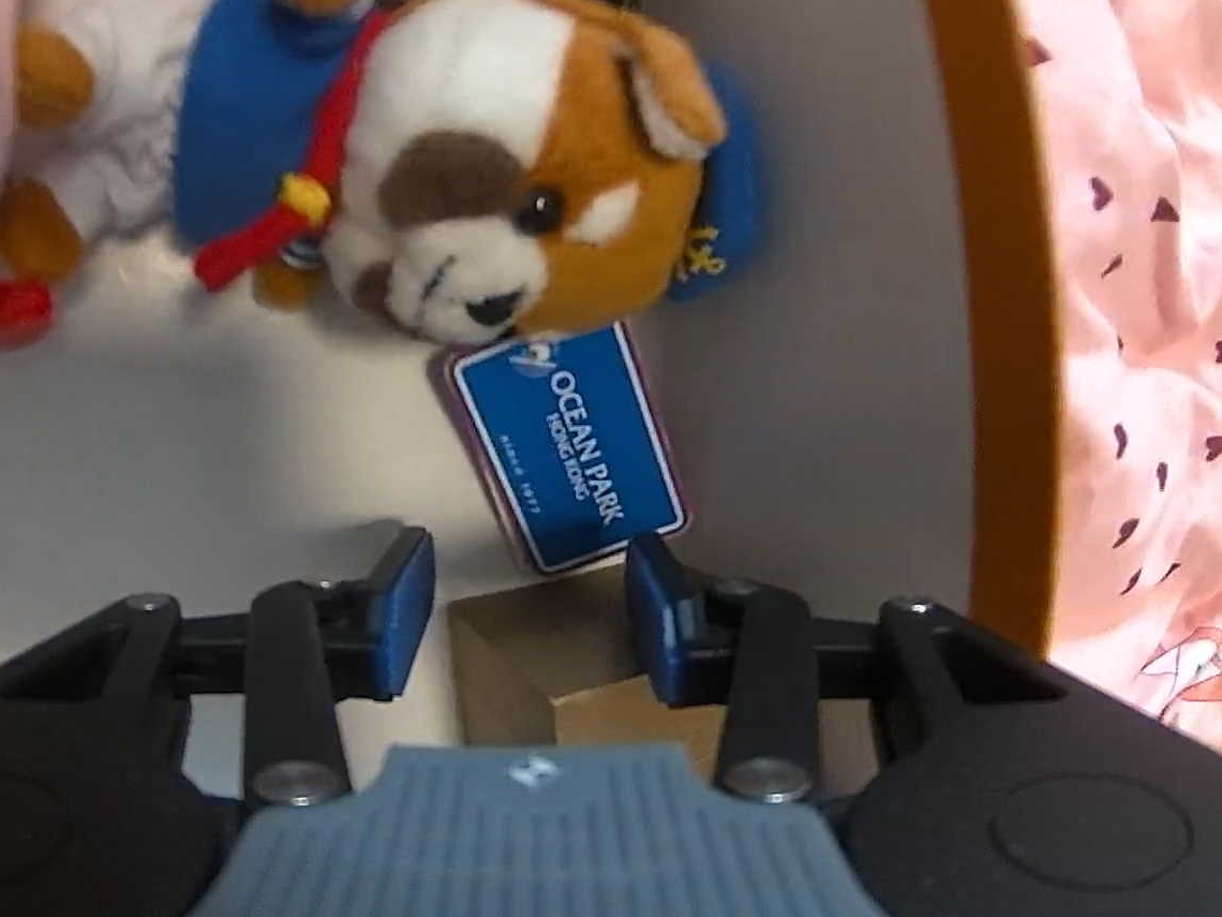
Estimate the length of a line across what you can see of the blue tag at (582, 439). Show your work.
Real size ≈ 4.0 cm
Opposite edges: (483, 473), (653, 415)
Size in pixels = √((653 - 483)² + (473 - 415)²) = 180 px
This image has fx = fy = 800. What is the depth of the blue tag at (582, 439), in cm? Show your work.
Distance from the camera = focal length · real size / size in pixels = 800 · 4.0 / 180 = 17.8 cm
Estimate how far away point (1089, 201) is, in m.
0.177
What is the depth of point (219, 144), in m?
0.113
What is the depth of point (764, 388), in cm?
14.9
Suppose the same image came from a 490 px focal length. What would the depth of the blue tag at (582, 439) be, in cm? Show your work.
Distance from the camera = focal length · real size / size in pixels = 490 · 4.0 / 180 = 10.9 cm
